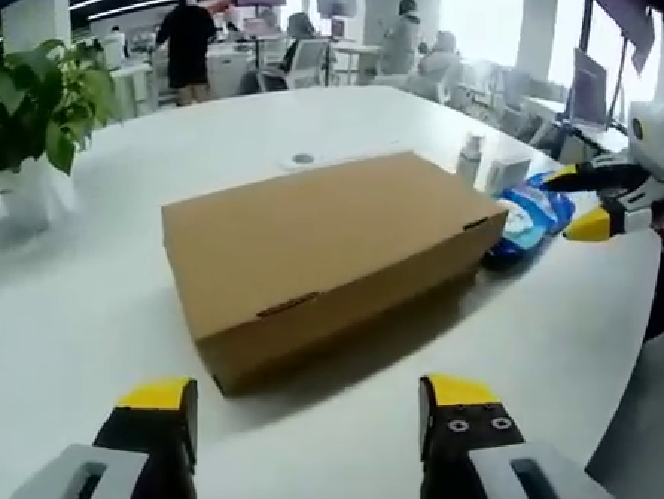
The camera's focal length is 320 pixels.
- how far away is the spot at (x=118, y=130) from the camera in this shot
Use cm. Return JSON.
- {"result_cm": 71.1}
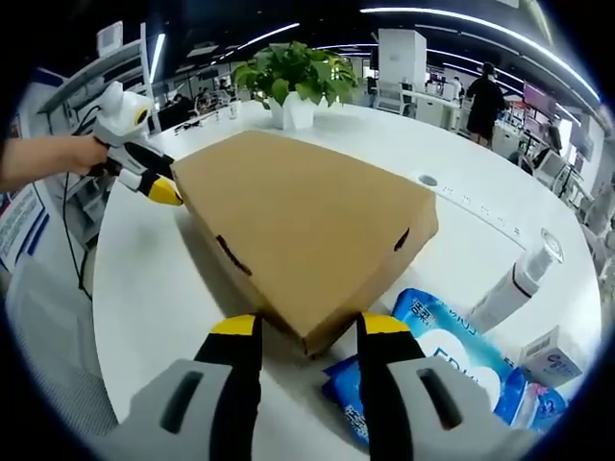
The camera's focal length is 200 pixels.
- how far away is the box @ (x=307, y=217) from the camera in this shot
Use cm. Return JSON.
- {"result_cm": 12.7}
